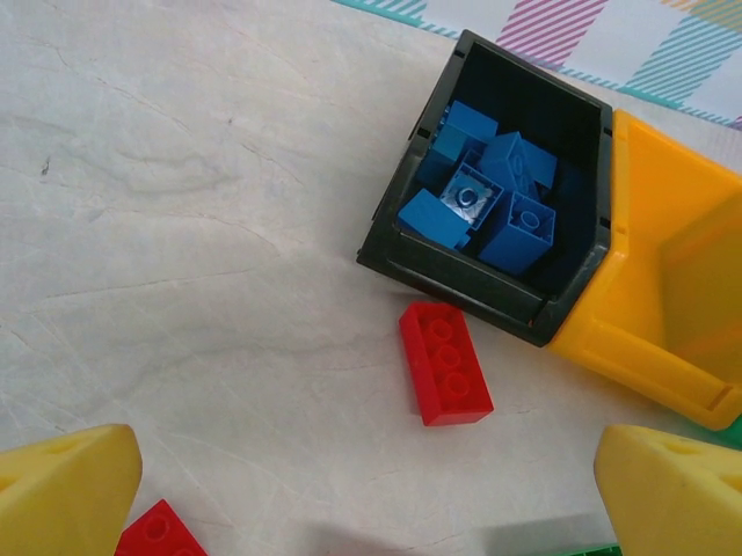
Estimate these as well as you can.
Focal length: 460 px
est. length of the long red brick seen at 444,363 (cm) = 6.7
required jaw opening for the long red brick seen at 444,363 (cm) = 3.7
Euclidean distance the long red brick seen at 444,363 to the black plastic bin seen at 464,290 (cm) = 4.3
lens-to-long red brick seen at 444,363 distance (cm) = 23.9
